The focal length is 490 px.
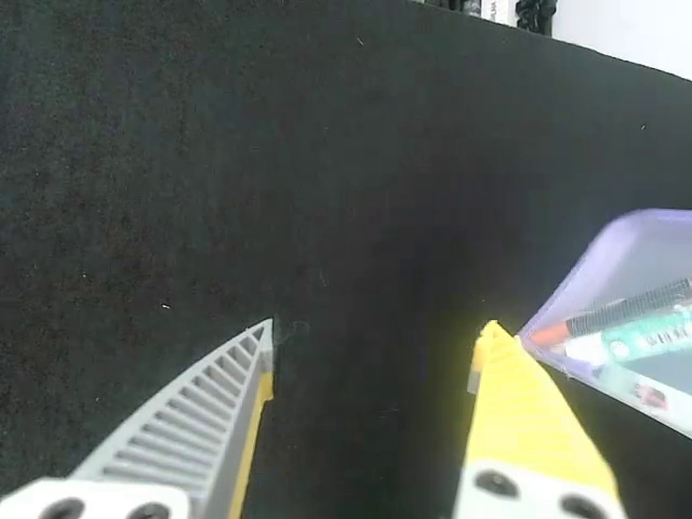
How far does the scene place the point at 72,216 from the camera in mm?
280

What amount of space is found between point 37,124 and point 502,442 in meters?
0.30

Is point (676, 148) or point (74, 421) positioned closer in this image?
point (74, 421)

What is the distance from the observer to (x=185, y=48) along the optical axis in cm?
30.9

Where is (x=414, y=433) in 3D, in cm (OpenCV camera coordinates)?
(4.9, 11.0, 30.3)

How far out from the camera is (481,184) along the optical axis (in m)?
0.34

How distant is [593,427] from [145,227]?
31.1 centimetres

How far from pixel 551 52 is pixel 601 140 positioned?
74 millimetres

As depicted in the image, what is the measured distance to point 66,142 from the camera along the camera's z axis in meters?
0.28

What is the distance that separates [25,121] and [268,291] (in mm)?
169

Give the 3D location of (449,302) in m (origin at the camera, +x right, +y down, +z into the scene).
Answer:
(0.075, 0.032, 0.321)

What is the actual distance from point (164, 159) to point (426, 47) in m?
0.19

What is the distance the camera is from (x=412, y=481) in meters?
0.30

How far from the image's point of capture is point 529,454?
0.09m

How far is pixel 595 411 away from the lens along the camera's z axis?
1.069ft

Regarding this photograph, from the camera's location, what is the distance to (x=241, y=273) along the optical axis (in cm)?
29.5

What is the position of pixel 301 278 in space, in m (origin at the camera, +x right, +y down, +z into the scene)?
(-0.020, 0.016, 0.302)

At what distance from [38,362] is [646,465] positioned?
0.38 meters

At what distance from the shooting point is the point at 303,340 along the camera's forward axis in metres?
0.30
